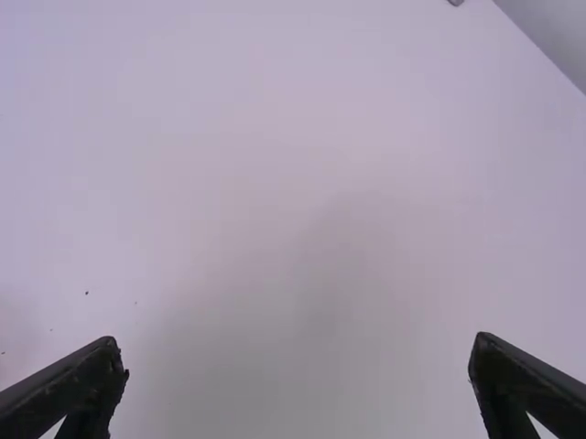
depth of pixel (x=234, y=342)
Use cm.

18 cm

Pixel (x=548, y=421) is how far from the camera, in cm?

7 cm

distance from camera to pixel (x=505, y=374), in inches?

3 in

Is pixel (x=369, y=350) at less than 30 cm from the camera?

Yes

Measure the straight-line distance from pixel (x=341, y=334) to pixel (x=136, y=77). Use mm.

175 mm

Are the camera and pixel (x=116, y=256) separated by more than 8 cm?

Yes

